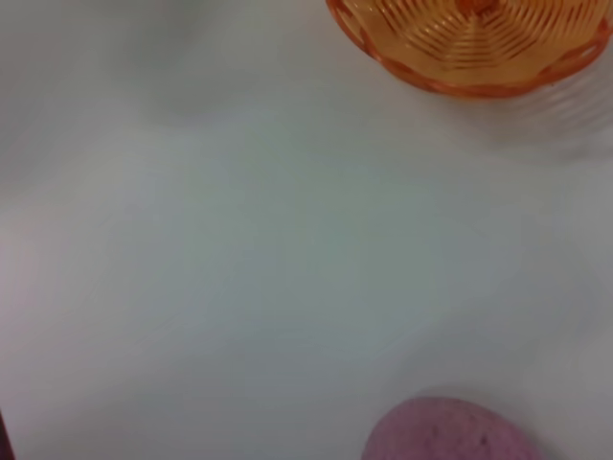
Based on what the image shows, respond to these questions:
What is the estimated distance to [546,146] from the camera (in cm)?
23.9

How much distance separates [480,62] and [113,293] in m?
0.18

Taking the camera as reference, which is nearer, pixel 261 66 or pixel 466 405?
pixel 466 405

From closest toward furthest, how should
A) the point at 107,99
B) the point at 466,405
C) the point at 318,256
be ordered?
the point at 466,405 < the point at 318,256 < the point at 107,99

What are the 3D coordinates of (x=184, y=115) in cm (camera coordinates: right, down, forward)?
(-6.2, -5.6, 27.9)

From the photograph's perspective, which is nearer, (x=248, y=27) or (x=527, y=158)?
(x=527, y=158)

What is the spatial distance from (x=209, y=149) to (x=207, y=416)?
119 millimetres

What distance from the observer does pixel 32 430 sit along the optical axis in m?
0.26

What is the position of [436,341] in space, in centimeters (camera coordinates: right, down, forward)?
(4.9, 4.4, 23.0)

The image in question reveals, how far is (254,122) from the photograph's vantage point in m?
0.27

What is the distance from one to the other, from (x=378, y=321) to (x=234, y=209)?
8.2 cm

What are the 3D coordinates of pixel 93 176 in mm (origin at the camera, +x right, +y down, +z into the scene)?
(-106, -26, 282)

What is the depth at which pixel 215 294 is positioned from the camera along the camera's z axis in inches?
10.00

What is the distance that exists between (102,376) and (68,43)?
0.562 feet

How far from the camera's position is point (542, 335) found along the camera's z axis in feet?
0.73

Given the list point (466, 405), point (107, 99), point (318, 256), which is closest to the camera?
point (466, 405)

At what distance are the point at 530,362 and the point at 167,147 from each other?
185 millimetres

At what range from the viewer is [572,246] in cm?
22.8

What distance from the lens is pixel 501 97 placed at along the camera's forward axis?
20.6 centimetres

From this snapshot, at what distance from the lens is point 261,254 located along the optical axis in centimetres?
25.4

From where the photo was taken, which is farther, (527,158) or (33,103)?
(33,103)

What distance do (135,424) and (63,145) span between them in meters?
0.14

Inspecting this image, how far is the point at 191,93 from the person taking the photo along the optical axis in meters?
0.28
